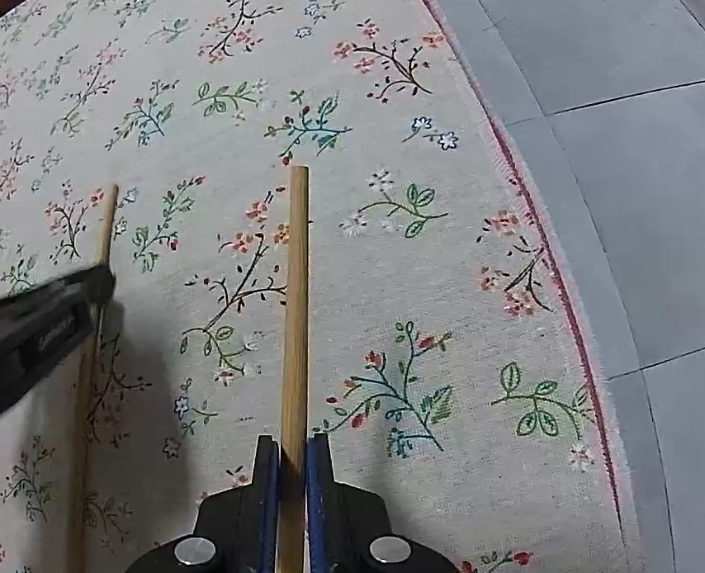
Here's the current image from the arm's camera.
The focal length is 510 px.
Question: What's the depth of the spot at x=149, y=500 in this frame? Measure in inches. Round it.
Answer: 8 in

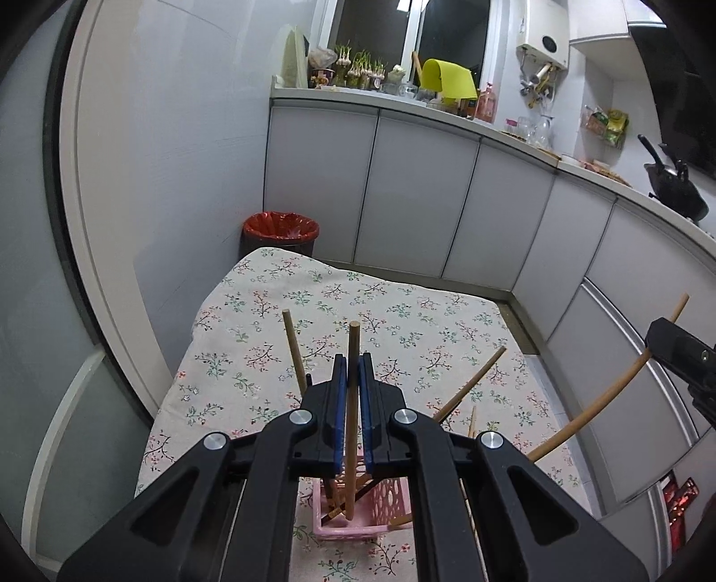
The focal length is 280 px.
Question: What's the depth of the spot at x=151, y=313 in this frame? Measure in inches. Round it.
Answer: 17 in

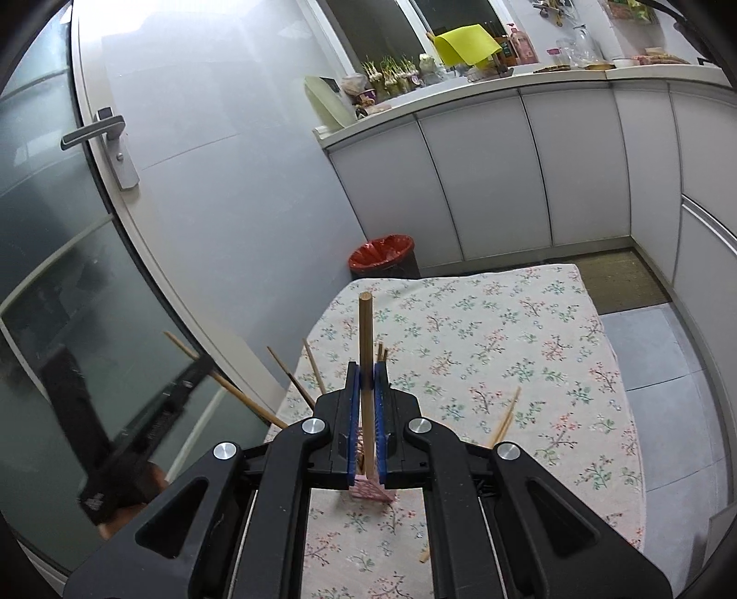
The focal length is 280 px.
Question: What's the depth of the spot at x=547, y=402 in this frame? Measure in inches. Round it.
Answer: 13 in

